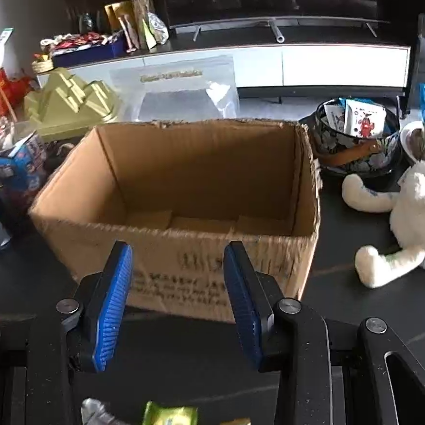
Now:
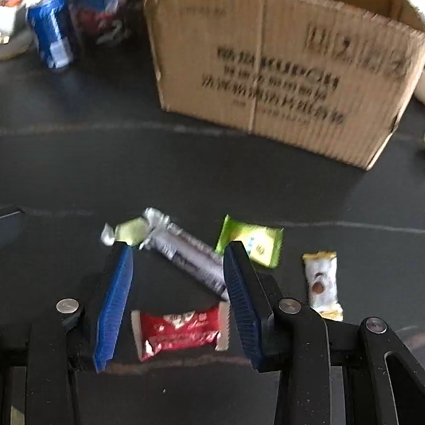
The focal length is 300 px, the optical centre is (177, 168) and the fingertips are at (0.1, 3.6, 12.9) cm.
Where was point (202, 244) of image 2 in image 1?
out of view
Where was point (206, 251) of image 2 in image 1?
out of view
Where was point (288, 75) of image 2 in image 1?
[178, 283]
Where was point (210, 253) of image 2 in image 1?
out of view
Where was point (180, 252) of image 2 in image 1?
out of view
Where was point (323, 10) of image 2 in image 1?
[187, 242]
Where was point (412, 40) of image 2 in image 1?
[290, 249]
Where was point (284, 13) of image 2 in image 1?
[152, 246]
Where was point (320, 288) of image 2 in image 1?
out of view
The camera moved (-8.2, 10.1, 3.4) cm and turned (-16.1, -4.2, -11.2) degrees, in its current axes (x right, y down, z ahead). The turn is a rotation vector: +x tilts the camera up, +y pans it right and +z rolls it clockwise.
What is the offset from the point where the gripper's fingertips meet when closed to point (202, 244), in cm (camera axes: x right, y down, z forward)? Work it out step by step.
Same point in image 1: out of view, so can't triangulate
Depth ≈ 22.5 cm
Right of the camera = (x - centre x) · depth / focal length = (202 - 177) · 22.5 / 300 = 1.9 cm
Down from the camera = (y - centre y) · depth / focal length = (244 - 168) · 22.5 / 300 = 5.7 cm
From the fingertips = (right, down, depth) - fingertips = (1.9, 5.7, 22.5) - (0.1, 3.6, 12.9) = (1.8, 2.1, 9.6) cm
Would closing now pinch that exact spot? no
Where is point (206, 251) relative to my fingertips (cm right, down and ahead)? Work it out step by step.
Same point in image 1: out of view, so can't triangulate
Depth ≈ 20.5 cm
Right of the camera = (x - centre x) · depth / focal length = (206 - 177) · 20.5 / 300 = 2.0 cm
Down from the camera = (y - centre y) · depth / focal length = (251 - 168) · 20.5 / 300 = 5.7 cm
From the fingertips = (right, down, depth) - fingertips = (2.0, 5.7, 20.5) - (0.1, 3.6, 12.9) = (1.9, 2.1, 7.6) cm
Would closing now pinch that exact spot? no
